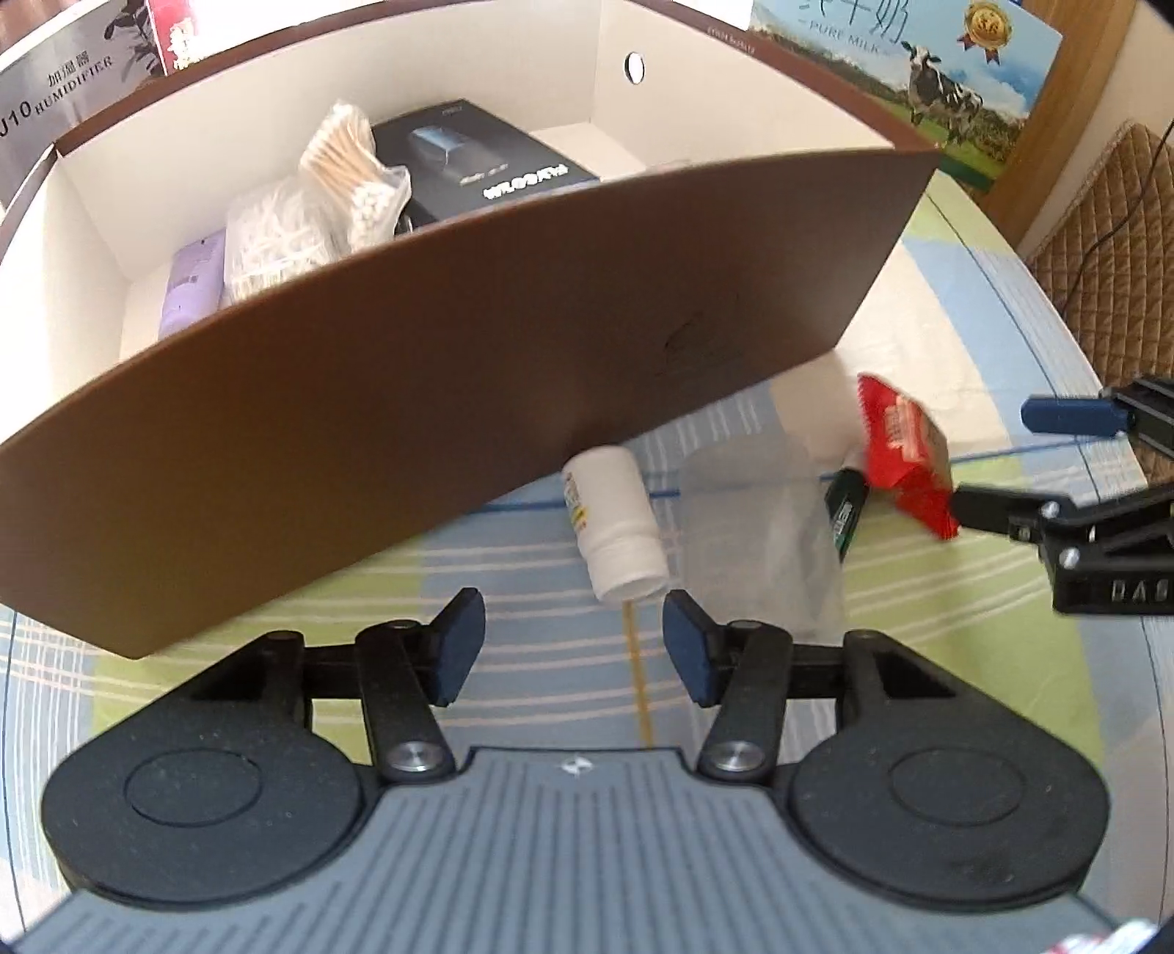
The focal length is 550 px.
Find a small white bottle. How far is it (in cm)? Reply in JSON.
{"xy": [609, 508], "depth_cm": 17.3}
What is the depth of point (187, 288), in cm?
20.8
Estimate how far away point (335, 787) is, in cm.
5.1
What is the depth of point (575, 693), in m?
0.166
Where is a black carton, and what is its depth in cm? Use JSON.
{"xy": [467, 160], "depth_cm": 22.7}
